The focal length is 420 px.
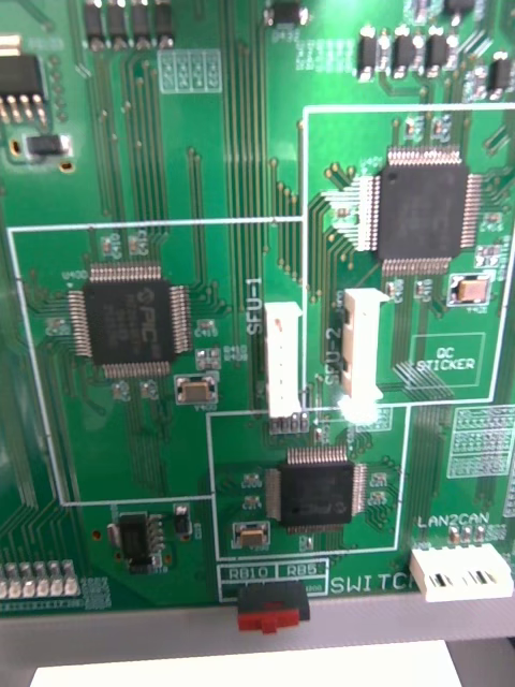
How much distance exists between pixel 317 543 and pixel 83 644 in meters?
0.040

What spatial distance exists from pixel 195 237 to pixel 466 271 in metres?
0.032

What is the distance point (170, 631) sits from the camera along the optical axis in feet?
0.213

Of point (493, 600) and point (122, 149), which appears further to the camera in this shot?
point (493, 600)

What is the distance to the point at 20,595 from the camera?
0.200 feet

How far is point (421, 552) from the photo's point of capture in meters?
0.062

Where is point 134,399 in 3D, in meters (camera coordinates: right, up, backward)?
(-0.015, -0.007, -0.053)

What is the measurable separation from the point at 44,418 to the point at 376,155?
50mm

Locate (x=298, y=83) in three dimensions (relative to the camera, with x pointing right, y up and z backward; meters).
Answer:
(0.005, 0.027, -0.043)

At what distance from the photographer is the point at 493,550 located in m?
0.062

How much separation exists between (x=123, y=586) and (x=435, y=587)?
4.5 centimetres

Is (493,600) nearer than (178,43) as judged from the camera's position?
No

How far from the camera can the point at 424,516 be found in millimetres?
61

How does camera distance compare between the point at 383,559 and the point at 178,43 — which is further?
the point at 383,559

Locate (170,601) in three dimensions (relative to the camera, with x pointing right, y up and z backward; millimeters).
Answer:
(-12, -39, -63)

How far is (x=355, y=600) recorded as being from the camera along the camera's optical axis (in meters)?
0.065

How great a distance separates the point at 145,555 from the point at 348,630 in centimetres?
3.5

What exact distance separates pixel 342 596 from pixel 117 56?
76 millimetres

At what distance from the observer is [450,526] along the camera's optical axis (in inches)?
2.41

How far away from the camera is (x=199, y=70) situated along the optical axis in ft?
0.139

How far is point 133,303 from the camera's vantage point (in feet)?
0.159
